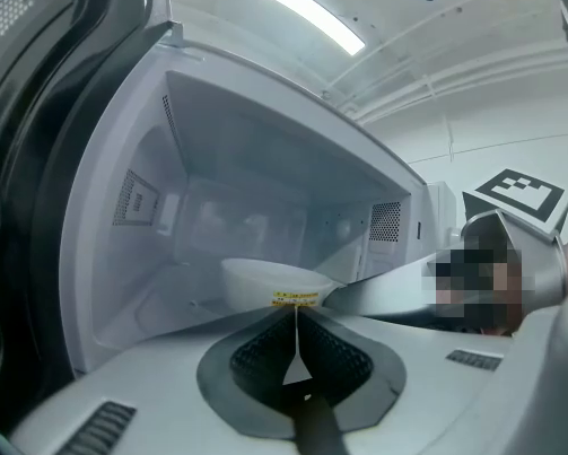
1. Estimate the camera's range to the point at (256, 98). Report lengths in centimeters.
10.3cm
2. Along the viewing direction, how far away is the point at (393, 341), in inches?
2.2in
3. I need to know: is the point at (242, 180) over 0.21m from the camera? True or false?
true
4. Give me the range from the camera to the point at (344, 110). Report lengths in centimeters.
220.4cm
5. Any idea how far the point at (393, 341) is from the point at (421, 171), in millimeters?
2320mm
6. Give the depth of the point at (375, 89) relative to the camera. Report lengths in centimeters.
193.1cm
